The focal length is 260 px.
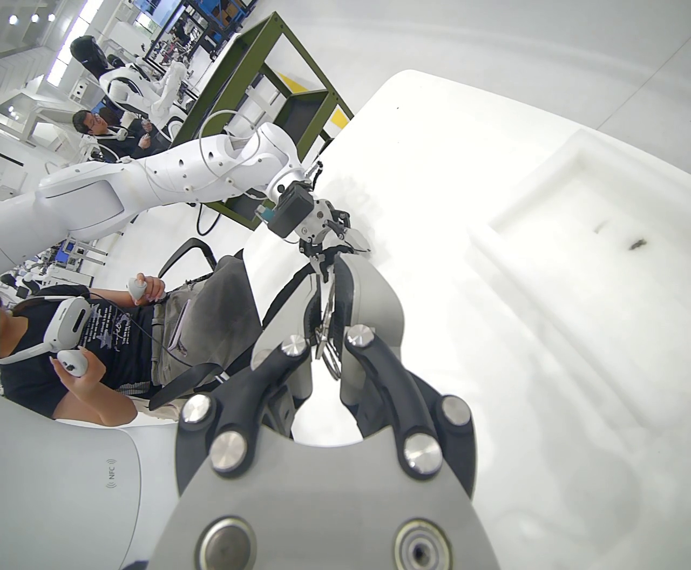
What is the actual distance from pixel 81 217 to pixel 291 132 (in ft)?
3.182

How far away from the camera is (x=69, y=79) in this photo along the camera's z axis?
2.998m

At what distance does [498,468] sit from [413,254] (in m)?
0.279

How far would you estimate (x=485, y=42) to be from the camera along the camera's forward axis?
3.857 feet

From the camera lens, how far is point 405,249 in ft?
1.338

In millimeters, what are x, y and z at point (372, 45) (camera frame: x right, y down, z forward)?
(280, -1673, 1769)

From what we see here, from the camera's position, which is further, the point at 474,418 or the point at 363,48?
the point at 363,48

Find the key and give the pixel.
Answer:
(325, 318)

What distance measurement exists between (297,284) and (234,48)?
3.503 feet

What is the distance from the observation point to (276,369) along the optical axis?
0.268ft

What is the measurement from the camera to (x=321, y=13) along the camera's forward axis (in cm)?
262.7

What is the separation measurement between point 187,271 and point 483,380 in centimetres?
258.7

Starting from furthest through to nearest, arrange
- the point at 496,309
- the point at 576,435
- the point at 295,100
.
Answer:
the point at 295,100, the point at 496,309, the point at 576,435

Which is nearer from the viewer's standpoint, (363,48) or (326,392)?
(326,392)

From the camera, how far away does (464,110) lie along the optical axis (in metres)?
0.420

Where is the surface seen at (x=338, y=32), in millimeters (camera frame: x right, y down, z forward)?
(38, -2187, 2181)

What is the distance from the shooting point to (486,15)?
4.031 ft

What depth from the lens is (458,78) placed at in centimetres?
119.9
